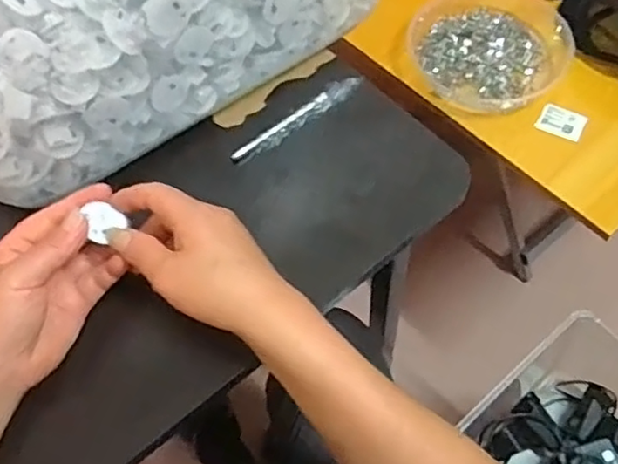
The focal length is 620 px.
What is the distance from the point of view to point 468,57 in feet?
2.990

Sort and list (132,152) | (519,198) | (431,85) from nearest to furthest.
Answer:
1. (132,152)
2. (431,85)
3. (519,198)

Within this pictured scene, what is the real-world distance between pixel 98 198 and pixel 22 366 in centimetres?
12.5

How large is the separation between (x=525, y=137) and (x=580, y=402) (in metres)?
0.363

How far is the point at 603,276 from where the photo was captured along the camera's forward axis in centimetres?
120.5

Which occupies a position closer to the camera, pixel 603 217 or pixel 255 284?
pixel 255 284

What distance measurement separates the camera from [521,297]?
127.4cm

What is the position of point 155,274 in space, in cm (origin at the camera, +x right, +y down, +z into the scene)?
(-9.7, 2.8, 40.8)

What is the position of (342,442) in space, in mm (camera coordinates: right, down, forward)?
(24, 140, 407)

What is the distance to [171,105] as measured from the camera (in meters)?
0.508

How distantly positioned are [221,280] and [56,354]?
14.0 cm

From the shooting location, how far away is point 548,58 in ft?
2.956

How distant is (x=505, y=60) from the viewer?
90.2 centimetres

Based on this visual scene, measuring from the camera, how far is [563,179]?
31.00 inches

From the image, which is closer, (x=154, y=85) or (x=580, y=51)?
(x=154, y=85)

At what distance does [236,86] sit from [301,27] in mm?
75

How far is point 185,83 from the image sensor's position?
1.654 feet

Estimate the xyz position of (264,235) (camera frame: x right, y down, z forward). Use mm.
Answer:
(-34, 4, 503)

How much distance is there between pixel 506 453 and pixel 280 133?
1.805 ft

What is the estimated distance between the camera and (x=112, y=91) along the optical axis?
1.522 ft

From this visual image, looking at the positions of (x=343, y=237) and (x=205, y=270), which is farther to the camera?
(x=343, y=237)

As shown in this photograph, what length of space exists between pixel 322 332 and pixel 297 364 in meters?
0.026

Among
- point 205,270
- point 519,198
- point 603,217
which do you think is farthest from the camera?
point 519,198
